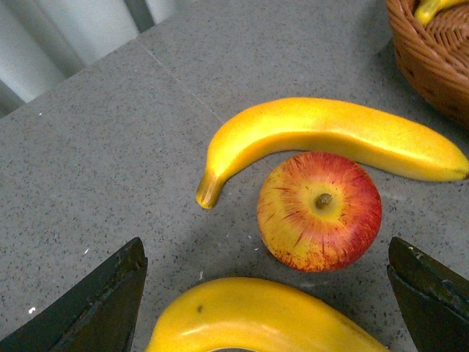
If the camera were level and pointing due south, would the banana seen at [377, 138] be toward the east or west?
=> West
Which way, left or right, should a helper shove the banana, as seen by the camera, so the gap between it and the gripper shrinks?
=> Left
